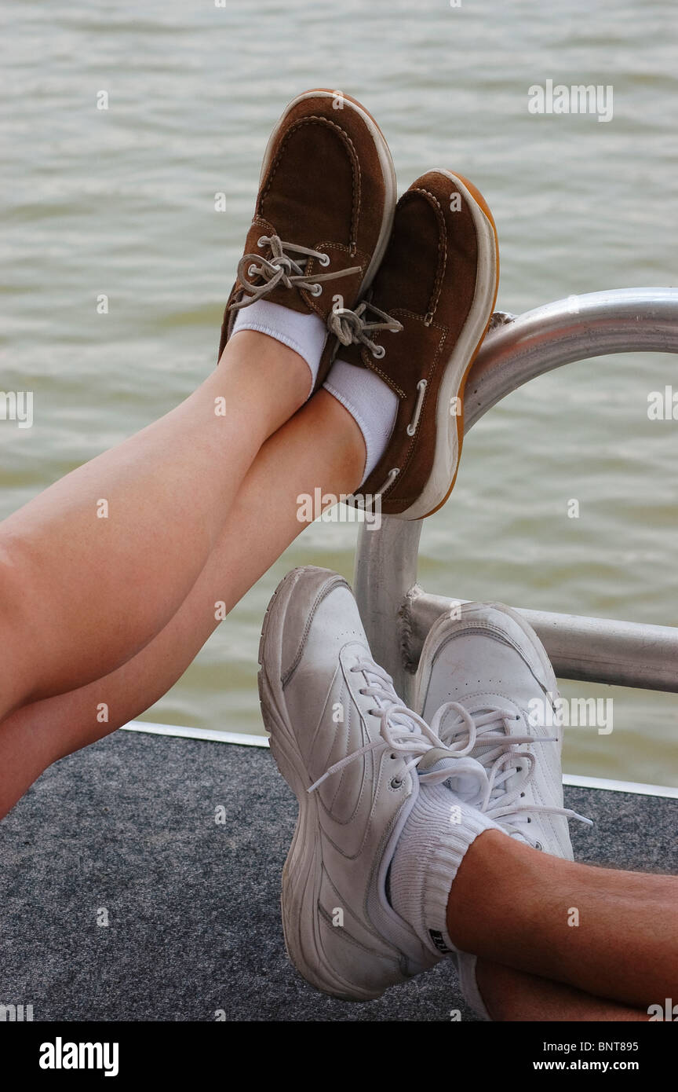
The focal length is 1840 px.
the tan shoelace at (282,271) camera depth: 129 cm
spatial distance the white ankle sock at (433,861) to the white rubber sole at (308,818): 11 cm
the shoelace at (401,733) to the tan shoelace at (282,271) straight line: 34 cm
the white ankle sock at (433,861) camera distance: 110 cm
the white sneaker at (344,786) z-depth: 116 cm
